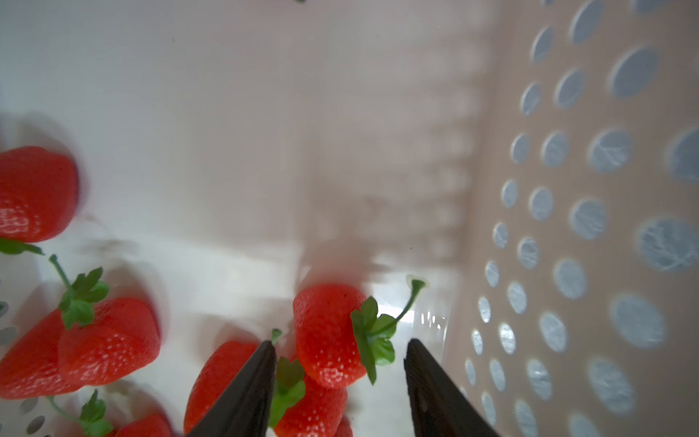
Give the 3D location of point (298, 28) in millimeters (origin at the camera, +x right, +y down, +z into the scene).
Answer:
(-18, -72, 101)

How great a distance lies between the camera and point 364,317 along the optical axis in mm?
109

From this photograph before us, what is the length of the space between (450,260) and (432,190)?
0.034 m

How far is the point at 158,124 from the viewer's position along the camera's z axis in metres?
0.116

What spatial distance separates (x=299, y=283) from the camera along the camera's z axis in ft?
0.427

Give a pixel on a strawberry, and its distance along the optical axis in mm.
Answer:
(325, 337), 110 mm

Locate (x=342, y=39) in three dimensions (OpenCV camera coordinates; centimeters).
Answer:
(0.0, -6.8, 10.0)

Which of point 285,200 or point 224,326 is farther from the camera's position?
point 224,326

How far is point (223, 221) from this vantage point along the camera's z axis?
0.125 meters

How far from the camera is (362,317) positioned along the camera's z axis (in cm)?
11.0

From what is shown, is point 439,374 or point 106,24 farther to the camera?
point 106,24

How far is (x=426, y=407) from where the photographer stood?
0.078m

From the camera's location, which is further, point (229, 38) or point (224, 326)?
point (224, 326)

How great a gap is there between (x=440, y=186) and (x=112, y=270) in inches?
7.19

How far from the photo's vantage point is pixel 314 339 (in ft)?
0.366

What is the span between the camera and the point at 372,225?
0.119 meters

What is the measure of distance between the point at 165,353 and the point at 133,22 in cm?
16.6

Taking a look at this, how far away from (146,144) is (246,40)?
0.068m

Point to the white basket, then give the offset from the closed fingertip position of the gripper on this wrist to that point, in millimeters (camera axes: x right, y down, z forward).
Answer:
[227,152], offset (-55, -78, 21)
